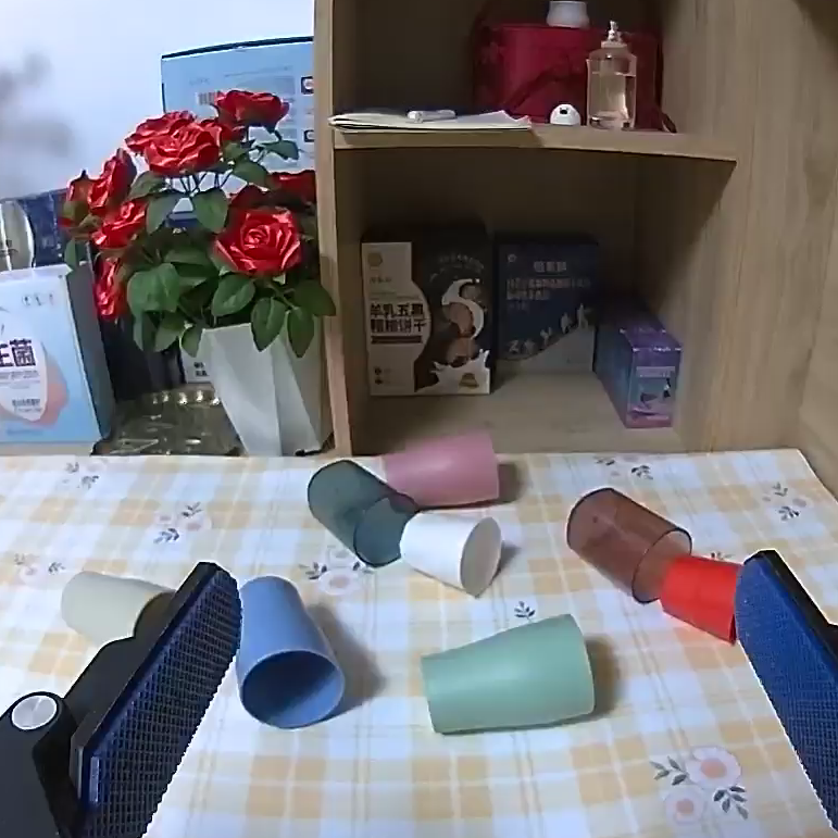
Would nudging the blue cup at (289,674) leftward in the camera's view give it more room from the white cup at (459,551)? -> Yes.
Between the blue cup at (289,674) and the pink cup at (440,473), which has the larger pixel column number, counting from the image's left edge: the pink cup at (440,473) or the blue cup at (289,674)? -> The pink cup.
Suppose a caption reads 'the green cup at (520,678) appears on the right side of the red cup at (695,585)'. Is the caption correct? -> No.
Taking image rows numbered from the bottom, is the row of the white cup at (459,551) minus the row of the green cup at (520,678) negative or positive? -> Positive.
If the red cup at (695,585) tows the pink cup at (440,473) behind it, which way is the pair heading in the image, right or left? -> Right.
